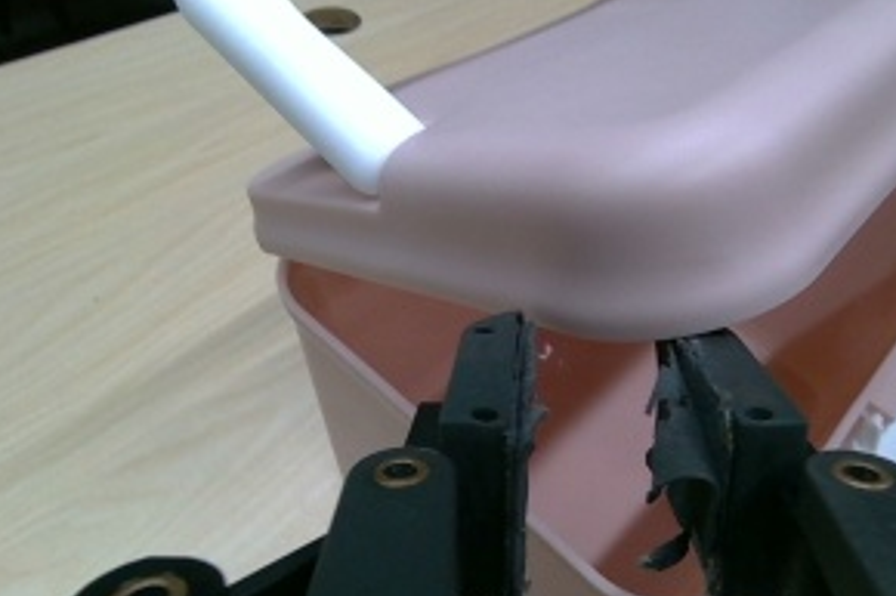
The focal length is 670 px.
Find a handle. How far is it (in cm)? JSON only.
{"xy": [335, 103], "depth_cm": 12.5}
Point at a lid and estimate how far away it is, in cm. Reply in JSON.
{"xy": [659, 155], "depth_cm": 8.8}
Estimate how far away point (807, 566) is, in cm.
7.0
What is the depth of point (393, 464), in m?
0.071
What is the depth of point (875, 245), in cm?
28.5
